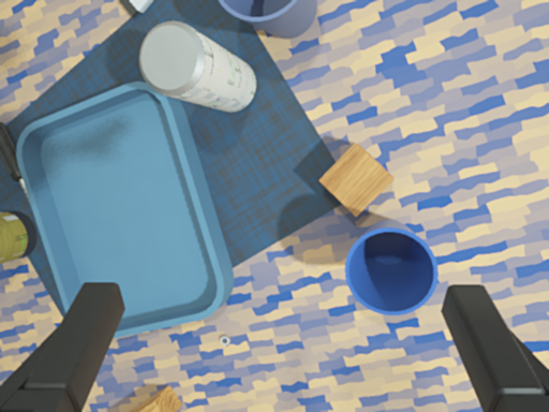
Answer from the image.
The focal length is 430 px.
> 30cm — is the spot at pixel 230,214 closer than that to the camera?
no
